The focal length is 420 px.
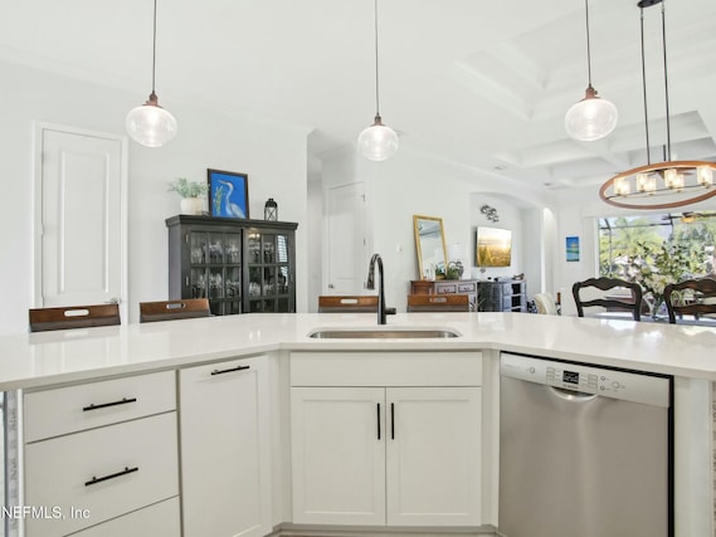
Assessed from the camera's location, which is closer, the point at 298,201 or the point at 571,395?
the point at 571,395

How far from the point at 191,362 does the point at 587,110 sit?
7.47 ft

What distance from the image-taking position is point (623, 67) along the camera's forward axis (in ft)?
12.0

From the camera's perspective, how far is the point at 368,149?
2700 millimetres

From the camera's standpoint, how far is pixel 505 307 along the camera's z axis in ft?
23.0

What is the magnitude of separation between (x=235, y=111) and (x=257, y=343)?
3.30m

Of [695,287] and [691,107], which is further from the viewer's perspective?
[691,107]

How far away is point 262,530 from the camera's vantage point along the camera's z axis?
5.30 feet

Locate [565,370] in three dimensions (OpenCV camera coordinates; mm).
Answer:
(712, 350, 1445)

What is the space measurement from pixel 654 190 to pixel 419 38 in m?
2.28

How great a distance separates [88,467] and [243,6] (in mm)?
2587

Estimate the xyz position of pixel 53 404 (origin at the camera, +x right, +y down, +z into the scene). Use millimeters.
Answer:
(-869, 388, 1185)

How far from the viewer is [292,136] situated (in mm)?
4750

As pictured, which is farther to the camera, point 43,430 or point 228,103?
point 228,103

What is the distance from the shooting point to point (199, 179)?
402 centimetres

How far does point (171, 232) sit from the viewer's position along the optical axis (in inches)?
147

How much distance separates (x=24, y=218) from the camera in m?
3.11

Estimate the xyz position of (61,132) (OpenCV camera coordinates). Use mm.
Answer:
(-2327, -1065, 3254)

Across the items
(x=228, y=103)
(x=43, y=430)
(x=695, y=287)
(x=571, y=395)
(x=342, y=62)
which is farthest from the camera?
(x=228, y=103)

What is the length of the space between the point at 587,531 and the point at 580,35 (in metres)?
3.55

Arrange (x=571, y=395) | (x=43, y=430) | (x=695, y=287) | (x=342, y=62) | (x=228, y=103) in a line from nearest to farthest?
(x=43, y=430) < (x=571, y=395) < (x=695, y=287) < (x=342, y=62) < (x=228, y=103)

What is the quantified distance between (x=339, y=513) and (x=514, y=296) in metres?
6.43

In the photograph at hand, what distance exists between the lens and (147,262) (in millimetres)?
3687
